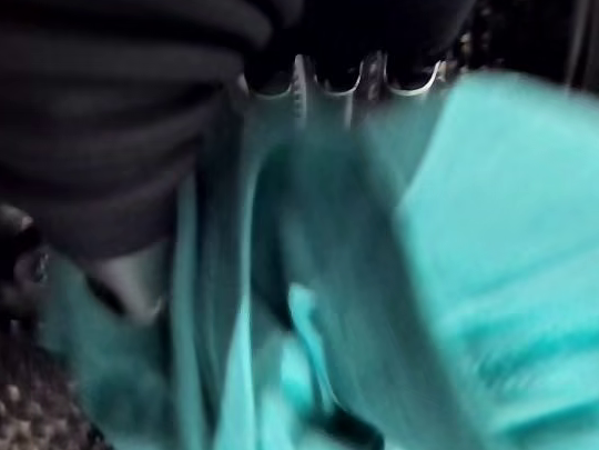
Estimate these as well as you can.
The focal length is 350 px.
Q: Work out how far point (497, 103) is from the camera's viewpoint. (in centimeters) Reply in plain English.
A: It's about 7.6 cm away.
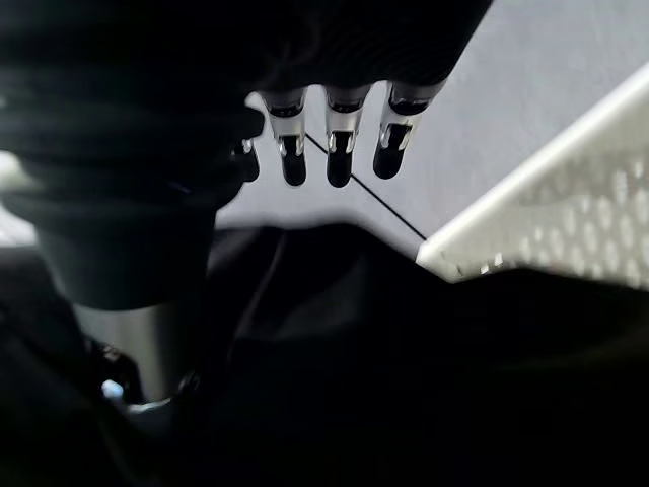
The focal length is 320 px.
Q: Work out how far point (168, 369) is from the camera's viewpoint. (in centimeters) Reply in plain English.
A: It's about 7.6 cm away.
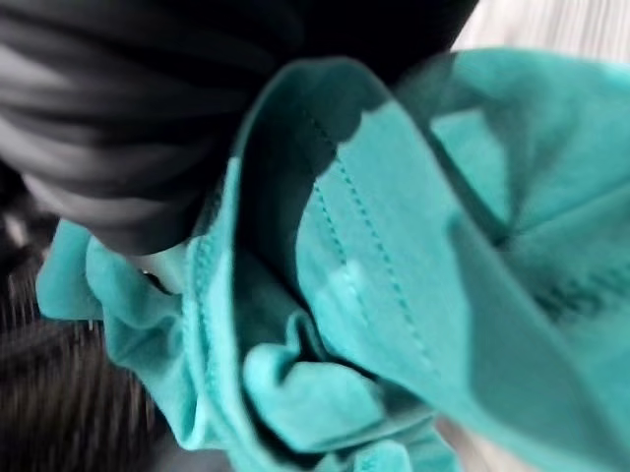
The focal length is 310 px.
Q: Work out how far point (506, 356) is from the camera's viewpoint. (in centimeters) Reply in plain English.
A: It's about 6.5 cm away.
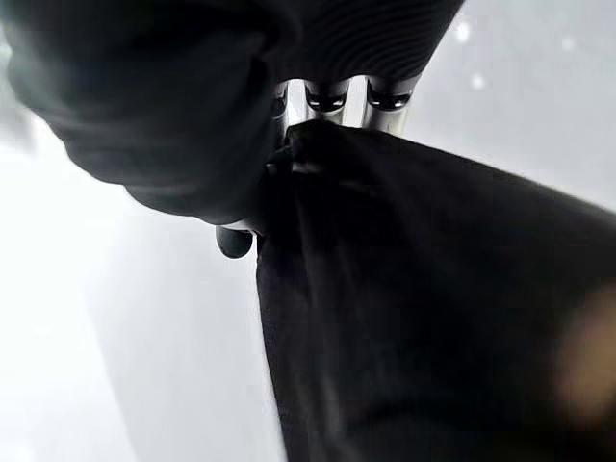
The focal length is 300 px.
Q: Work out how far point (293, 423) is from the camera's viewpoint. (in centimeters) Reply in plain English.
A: It's about 7.1 cm away.
